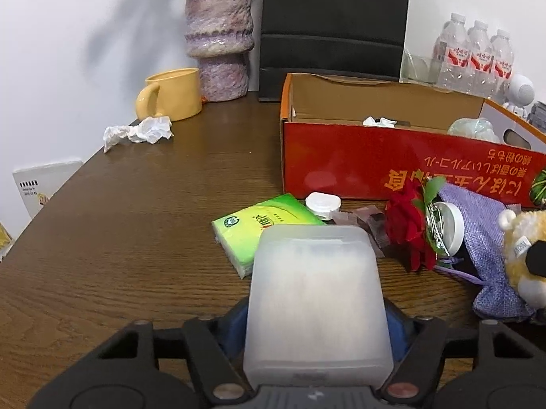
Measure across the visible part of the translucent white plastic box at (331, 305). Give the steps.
Physical span ≈ 5.5 cm
Edge pixels: (248, 306), (383, 305)
Apparent span = sqrt((383 - 248)^2 + (306 - 305)^2) = 135 px
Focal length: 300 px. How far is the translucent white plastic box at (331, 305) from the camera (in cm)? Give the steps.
Distance = focal length * physical span / apparent span = 300 * 5.5 / 135 = 12.2 cm
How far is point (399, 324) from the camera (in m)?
0.109
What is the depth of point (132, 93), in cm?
57.5
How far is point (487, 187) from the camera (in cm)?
25.9
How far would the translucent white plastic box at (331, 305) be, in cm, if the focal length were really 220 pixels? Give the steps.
Distance = focal length * physical span / apparent span = 220 * 5.5 / 135 = 9.0 cm
